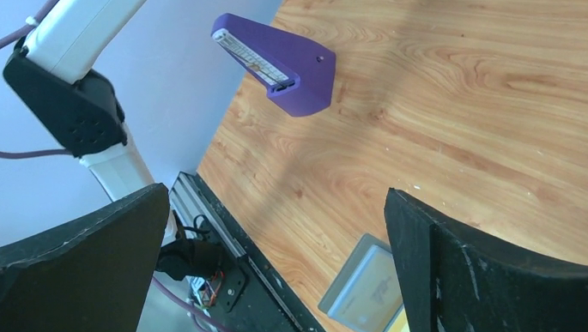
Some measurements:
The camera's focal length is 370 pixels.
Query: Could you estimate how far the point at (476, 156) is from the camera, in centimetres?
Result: It's roughly 39.4 centimetres from the lens.
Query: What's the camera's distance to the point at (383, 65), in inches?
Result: 20.8 inches.
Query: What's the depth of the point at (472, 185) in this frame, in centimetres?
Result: The depth is 38.8 centimetres.
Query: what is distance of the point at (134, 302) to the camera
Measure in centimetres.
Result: Estimated at 11.9 centimetres.
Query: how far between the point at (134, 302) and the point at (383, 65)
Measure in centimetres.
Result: Around 48.7 centimetres.
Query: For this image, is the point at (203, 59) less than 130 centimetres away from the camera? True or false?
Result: true
